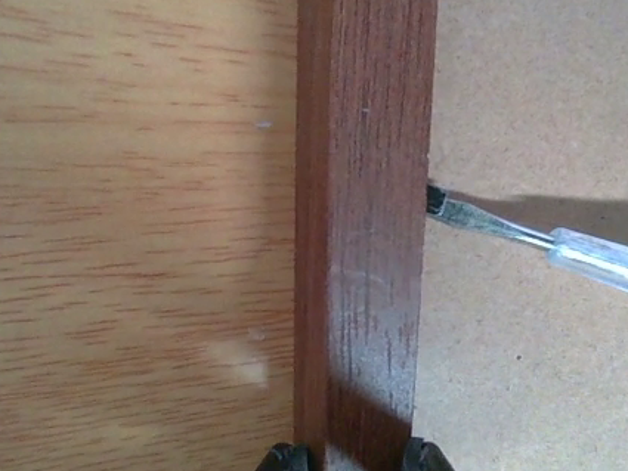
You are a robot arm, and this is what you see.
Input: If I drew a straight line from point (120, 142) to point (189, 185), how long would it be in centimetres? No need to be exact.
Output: 1 cm
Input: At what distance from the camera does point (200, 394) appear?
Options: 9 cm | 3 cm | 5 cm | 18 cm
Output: 9 cm
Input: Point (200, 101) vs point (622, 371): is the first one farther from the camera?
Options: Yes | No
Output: No
